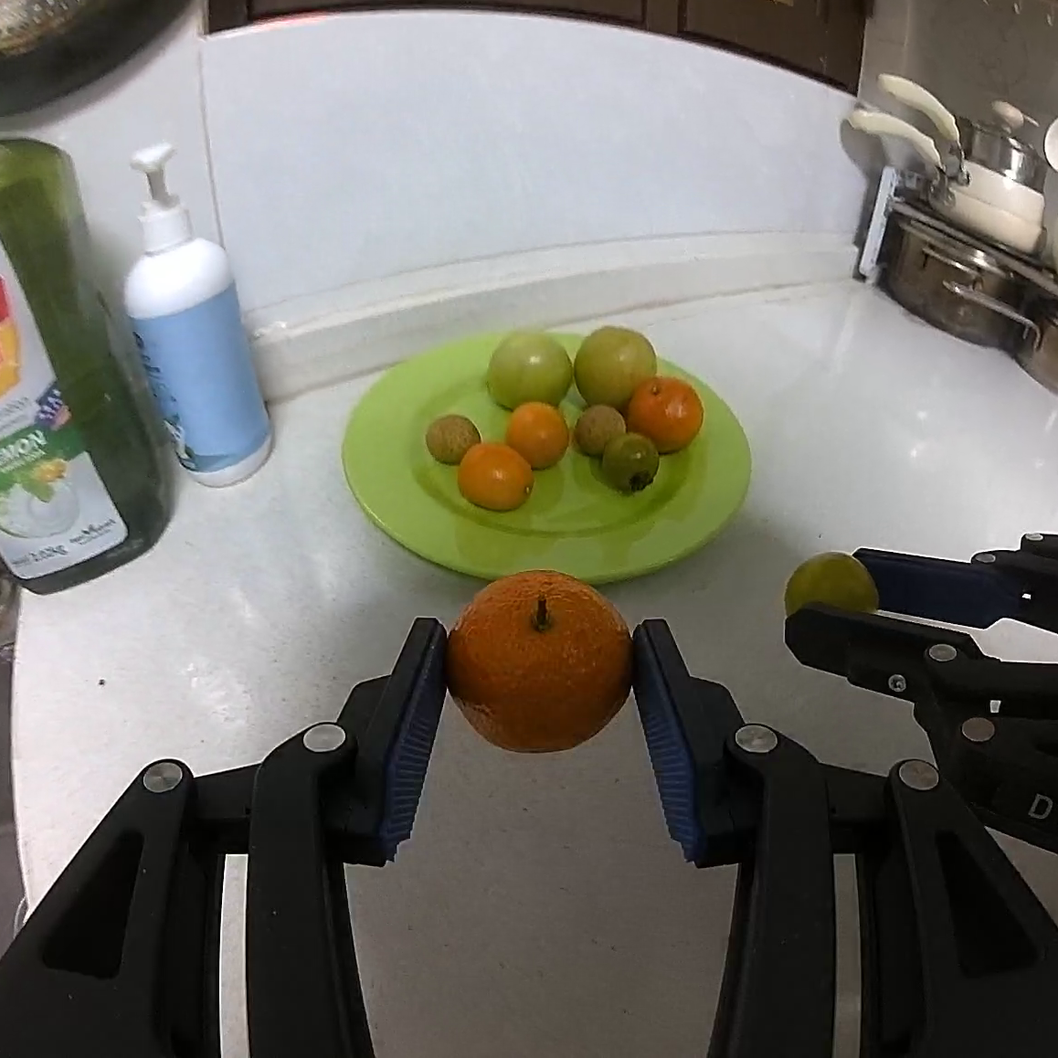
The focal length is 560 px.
> In this gripper camera view, is the large orange at (535, 675) narrow enough to fit between fingers that open to 4in? Write 1 for yes and 0 for no.
1
> If a person carried the white pump bottle to the large orange at (535, 675), would they be moving it farther from the camera or closer to the camera?
closer
> Depth relative to the camera, the large orange at (535, 675) vs the green plate at (399, 500): closer or farther?
closer
> For the white pump bottle to reach the large orange at (535, 675), which vertical direction in the image does it need to move?
down
> which direction does the white pump bottle need to be dragged to reach the green plate at (399, 500), right or left?
right
